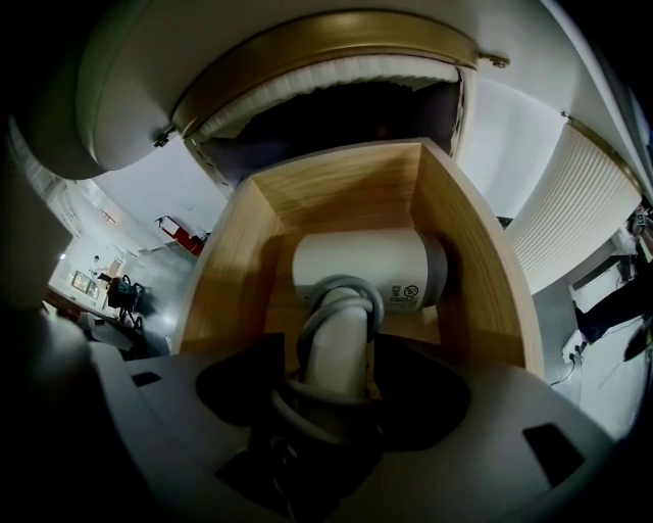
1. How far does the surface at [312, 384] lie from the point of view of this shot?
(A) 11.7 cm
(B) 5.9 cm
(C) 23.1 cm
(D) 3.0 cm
B
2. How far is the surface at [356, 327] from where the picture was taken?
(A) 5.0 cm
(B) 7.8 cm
B
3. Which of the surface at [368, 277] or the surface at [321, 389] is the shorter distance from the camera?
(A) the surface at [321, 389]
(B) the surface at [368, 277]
A
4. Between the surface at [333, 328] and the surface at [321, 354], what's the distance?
1.5 cm
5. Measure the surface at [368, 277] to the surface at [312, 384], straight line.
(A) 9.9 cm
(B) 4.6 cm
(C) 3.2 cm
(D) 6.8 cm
D
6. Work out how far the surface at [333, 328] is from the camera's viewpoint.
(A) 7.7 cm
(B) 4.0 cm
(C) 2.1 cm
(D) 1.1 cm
A
